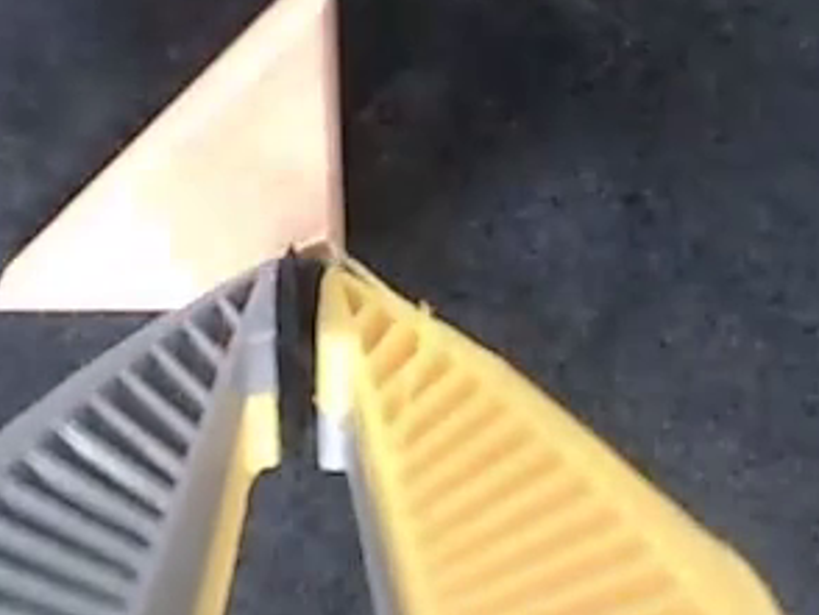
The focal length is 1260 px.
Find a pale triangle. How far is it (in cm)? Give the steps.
Pixel: (210, 187)
Endpoints: (153, 122), (280, 251)
Apparent span = sqrt((280 - 153)**2 + (251 - 122)**2) = 181 px
Real span ~ 1.7 cm
Depth = focal length * real span / apparent span = 1260 * 1.7 / 181 = 11.8 cm
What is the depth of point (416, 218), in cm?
11.9
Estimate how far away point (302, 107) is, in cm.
11.4
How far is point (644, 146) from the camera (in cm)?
11.5
